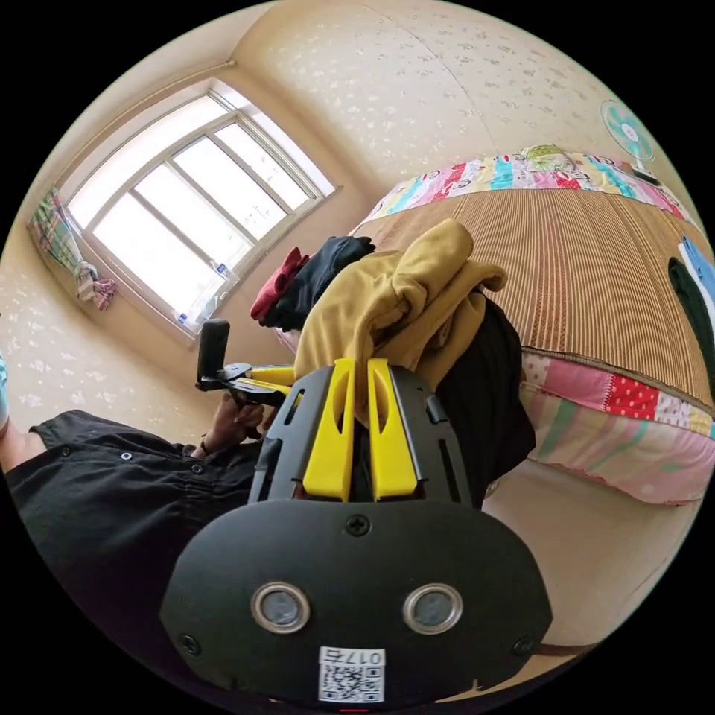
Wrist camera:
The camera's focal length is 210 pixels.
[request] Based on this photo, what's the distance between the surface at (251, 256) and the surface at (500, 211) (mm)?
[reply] ~1752 mm
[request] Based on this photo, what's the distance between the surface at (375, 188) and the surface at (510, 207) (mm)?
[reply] ~1729 mm
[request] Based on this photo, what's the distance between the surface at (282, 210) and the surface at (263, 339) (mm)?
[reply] ~1267 mm
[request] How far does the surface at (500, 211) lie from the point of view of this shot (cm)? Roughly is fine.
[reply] ~54 cm
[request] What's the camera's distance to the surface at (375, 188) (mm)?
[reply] ~1685 mm
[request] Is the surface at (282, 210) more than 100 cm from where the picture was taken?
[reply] yes
